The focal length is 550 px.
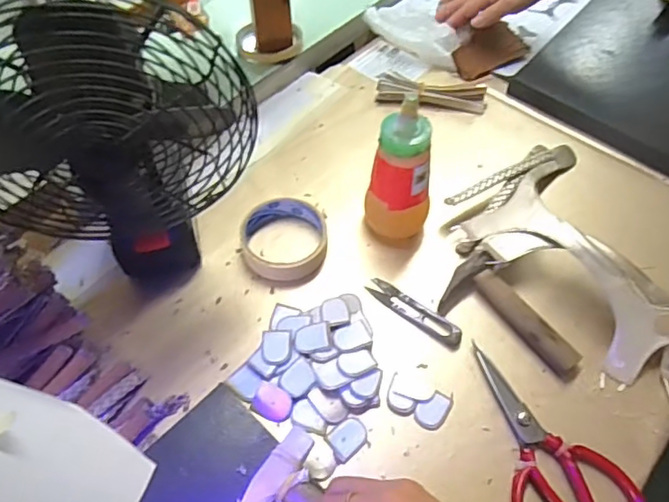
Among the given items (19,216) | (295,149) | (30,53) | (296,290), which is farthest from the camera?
(295,149)

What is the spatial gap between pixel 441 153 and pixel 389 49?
0.641ft

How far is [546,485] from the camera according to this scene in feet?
1.406

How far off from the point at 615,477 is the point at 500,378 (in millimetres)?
111

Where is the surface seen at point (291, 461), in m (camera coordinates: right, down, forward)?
(-0.032, 0.154, 0.401)

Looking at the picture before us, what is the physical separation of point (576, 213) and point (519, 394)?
244mm

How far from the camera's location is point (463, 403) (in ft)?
1.532

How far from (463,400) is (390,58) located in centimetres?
46.8

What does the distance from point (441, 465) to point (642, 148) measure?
444 mm

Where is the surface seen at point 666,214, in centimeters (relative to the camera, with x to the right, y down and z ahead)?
(36.0, -4.0, 59.3)

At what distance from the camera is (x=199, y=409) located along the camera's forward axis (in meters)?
0.437

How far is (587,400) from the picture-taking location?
471 mm

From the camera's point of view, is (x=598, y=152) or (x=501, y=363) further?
(x=598, y=152)

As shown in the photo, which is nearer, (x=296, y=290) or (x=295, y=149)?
(x=296, y=290)

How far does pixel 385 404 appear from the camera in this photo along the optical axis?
0.464 m

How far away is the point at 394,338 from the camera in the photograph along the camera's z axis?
0.498 metres

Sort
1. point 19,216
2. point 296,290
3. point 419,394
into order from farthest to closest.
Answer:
1. point 296,290
2. point 419,394
3. point 19,216

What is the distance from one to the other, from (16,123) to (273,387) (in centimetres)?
27.5

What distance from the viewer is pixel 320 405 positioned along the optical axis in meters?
0.461

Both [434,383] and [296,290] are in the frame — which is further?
[296,290]

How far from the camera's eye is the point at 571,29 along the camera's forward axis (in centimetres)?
75.3

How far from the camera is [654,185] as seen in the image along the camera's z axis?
1.998 feet

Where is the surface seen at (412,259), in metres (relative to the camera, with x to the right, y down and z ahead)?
(0.079, 0.009, 0.553)
